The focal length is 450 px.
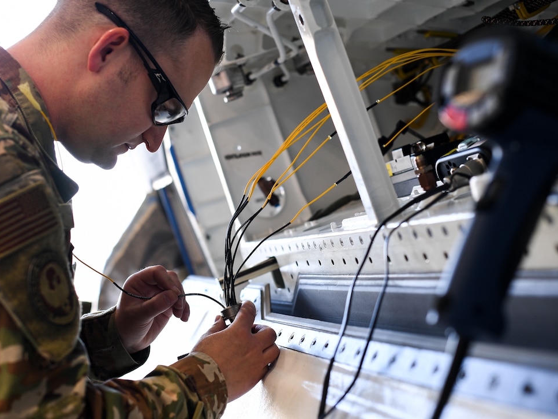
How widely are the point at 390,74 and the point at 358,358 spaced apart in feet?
6.43

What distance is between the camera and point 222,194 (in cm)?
265

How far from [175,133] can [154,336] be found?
4.82ft

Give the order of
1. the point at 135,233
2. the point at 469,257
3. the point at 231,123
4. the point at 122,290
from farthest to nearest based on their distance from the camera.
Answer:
the point at 135,233 > the point at 231,123 > the point at 122,290 > the point at 469,257

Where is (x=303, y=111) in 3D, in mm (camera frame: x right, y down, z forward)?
(130, -511, 2361)

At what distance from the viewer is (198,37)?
1.20 m

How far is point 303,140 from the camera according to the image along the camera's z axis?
7.64ft

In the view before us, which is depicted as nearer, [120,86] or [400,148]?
[120,86]

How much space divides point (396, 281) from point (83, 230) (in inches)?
103

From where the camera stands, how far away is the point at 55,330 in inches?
28.7

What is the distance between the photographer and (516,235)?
490 millimetres

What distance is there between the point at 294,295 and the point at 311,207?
98 cm

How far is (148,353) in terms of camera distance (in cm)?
135

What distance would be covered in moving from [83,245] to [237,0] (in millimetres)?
2144

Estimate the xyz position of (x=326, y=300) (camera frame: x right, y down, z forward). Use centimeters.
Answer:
(12, 24, 117)

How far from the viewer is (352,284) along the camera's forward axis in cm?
84

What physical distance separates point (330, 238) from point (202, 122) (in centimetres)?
132

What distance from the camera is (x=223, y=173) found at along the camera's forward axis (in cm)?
215

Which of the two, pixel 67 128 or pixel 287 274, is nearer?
pixel 67 128

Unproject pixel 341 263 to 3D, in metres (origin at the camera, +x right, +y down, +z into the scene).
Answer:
(0.15, 0.13, 1.08)

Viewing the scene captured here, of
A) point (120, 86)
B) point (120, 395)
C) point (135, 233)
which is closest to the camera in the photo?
point (120, 395)

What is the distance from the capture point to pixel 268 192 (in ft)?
6.96

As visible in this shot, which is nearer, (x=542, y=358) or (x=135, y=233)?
(x=542, y=358)
